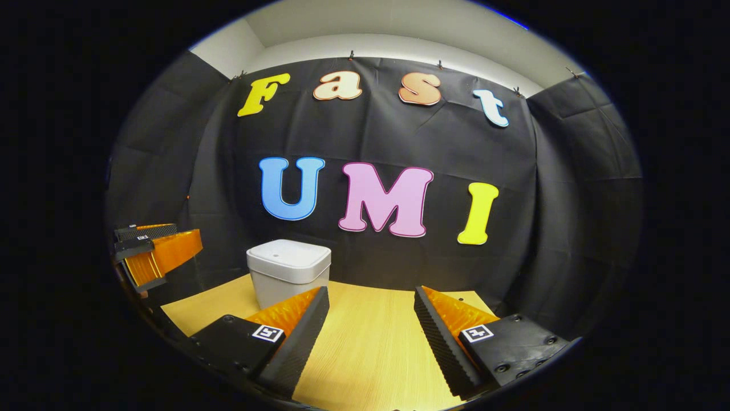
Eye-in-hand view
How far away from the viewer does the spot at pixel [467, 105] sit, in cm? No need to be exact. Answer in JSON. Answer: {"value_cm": 66}
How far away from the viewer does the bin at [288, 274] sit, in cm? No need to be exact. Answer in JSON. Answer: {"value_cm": 37}
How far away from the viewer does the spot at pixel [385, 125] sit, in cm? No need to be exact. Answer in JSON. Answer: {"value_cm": 70}
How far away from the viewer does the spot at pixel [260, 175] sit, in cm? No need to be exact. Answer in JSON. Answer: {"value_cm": 74}
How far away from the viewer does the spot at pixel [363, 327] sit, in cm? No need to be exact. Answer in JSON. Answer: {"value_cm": 51}
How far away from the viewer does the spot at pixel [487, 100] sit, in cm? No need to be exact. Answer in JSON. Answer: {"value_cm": 65}
